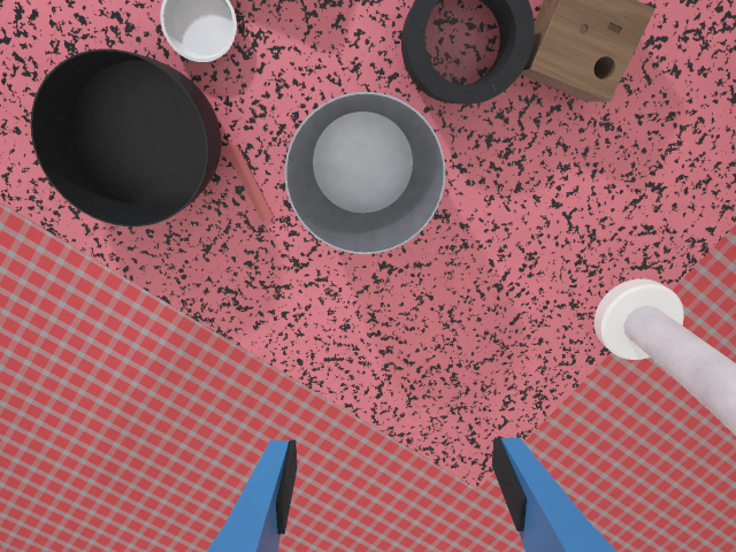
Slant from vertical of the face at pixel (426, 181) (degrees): 11
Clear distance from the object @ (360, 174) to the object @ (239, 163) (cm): 5.1
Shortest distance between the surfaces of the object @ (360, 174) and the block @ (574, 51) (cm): 10.2
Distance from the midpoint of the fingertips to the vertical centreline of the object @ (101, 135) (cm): 21.8
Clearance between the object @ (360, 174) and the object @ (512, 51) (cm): 2.5
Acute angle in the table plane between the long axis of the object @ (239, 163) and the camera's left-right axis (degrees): 66
